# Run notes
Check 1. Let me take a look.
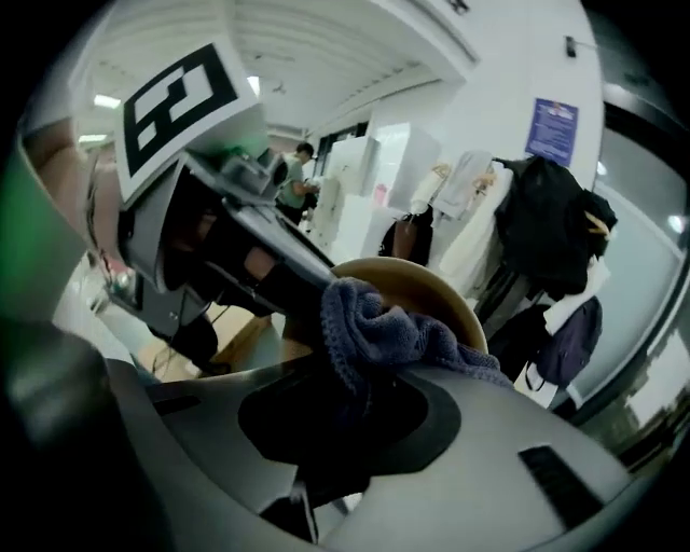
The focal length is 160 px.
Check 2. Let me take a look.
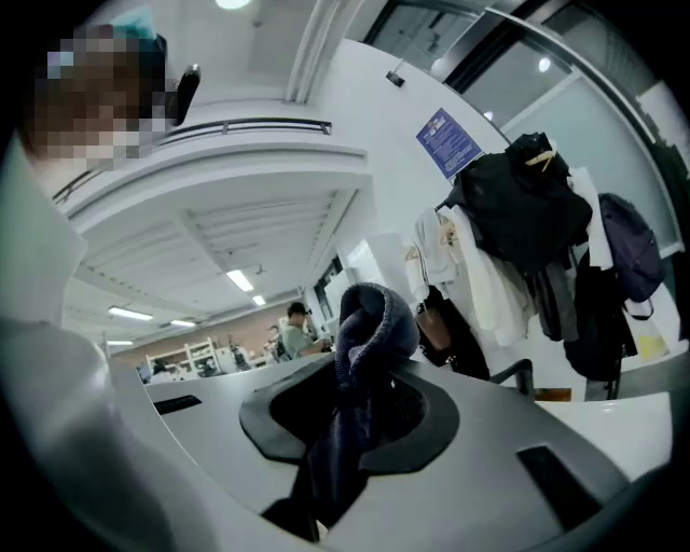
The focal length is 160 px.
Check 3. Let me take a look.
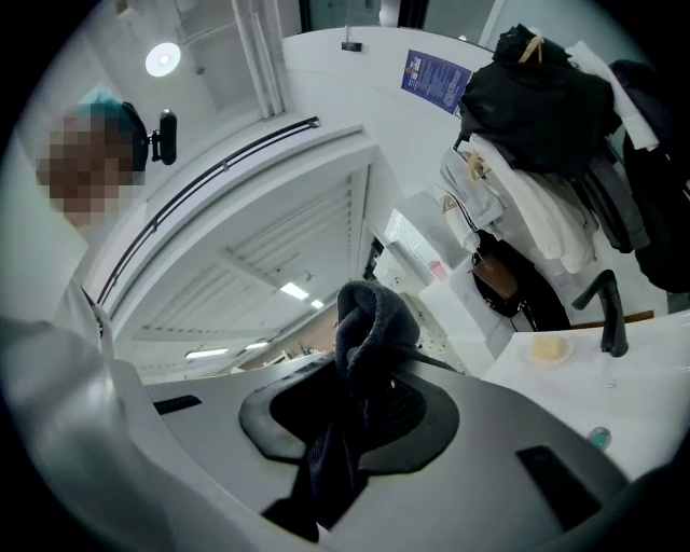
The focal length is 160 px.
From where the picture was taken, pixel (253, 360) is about 4.8 m away.
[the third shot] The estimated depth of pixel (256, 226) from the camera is 1.4 m.
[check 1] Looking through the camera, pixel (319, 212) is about 1.7 m away.
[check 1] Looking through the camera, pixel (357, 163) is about 1.3 m away.
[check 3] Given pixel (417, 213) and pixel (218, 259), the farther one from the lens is pixel (218, 259).
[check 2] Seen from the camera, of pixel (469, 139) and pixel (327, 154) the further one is pixel (327, 154).
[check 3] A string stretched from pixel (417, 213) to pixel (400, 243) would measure 0.3 m.
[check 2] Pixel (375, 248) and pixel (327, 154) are 1.1 m apart.
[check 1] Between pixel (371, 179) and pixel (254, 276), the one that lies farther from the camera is pixel (371, 179).
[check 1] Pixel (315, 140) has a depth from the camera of 3.9 m.
